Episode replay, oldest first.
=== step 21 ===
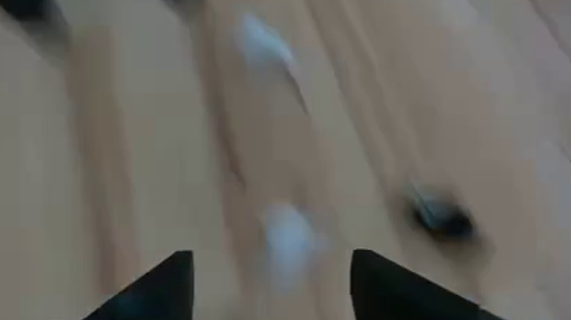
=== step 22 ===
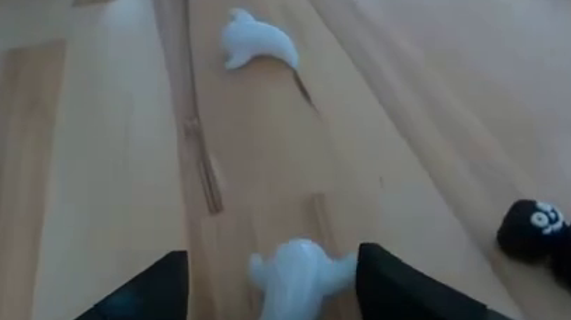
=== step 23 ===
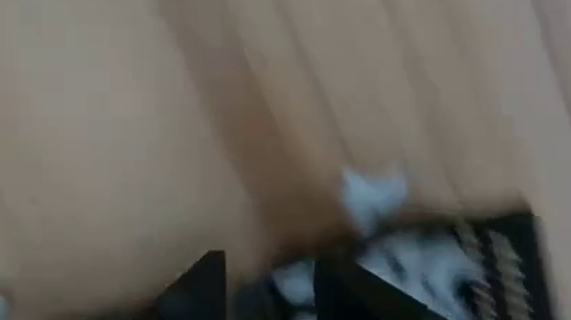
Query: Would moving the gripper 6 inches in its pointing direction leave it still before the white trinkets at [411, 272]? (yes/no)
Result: No.
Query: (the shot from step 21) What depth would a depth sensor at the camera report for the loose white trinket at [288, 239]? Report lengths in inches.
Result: Around 8.0 inches.
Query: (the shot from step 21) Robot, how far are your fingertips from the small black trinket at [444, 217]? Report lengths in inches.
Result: Around 5.0 inches.
